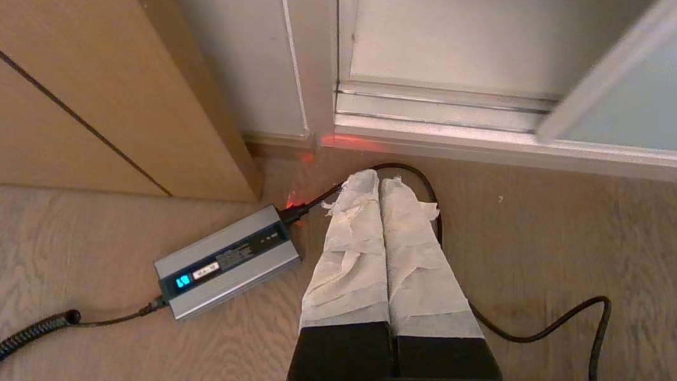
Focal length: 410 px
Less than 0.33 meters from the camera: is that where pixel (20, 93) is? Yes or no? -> No.
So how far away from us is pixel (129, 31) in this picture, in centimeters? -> 33.4
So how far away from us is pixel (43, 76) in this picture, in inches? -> 16.1
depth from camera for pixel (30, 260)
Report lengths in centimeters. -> 73.9
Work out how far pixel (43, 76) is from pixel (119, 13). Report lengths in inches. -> 6.2
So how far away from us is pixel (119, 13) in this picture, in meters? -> 0.316
